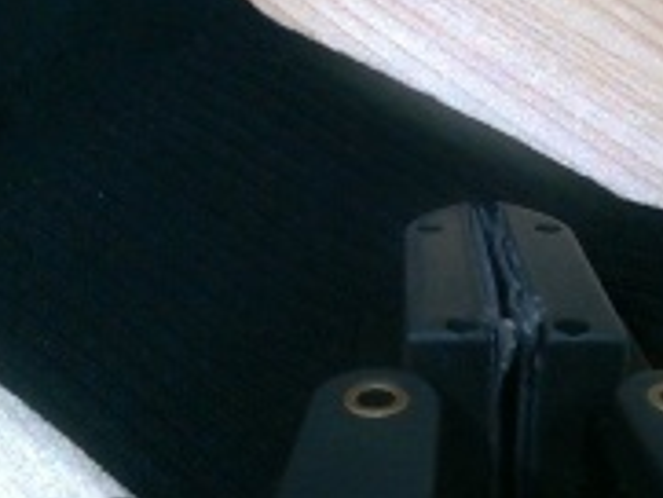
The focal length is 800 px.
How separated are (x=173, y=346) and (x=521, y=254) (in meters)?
0.04

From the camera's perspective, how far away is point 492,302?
0.08 meters

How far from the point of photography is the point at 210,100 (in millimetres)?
120

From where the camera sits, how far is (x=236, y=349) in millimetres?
96

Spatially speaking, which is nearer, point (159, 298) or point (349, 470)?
point (349, 470)

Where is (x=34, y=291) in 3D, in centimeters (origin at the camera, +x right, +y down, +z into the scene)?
(-3.7, 0.5, 10.3)

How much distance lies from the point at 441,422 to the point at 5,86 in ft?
0.31

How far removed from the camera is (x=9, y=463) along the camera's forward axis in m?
0.12

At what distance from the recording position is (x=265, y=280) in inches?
3.94

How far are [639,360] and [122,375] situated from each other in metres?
0.06

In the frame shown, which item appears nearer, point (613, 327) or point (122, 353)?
point (613, 327)

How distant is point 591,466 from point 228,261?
50mm

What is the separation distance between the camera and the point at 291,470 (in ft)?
0.21

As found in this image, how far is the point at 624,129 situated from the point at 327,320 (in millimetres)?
63

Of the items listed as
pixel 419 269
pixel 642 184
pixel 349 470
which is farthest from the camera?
pixel 642 184

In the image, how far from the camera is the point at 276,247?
0.10 meters

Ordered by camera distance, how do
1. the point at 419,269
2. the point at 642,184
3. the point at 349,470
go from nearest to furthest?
the point at 349,470 → the point at 419,269 → the point at 642,184

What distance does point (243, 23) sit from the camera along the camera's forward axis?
0.437ft

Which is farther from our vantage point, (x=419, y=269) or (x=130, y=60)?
(x=130, y=60)

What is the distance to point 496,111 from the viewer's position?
132 millimetres

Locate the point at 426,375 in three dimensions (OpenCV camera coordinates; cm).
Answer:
(0.9, 1.2, 7.6)

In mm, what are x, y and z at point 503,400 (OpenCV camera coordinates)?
(18, 16, 80)

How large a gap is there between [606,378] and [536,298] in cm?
1.1
